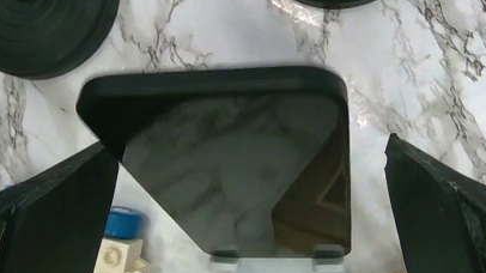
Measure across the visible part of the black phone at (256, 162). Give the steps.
True size ≈ 6.8 cm
Edge pixels: (123, 165), (347, 161)
Size in pixels = √((347 − 123)² + (165 − 161)²) = 224 px
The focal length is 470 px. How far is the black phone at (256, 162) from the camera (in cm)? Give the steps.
Depth = focal length × true size ÷ size in pixels = 470 × 6.8 ÷ 224 = 14.3 cm
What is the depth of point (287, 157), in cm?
13.8
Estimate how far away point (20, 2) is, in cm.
30.5
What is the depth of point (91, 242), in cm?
12.9
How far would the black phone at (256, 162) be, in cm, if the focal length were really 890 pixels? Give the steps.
Depth = focal length × true size ÷ size in pixels = 890 × 6.8 ÷ 224 = 27.0 cm
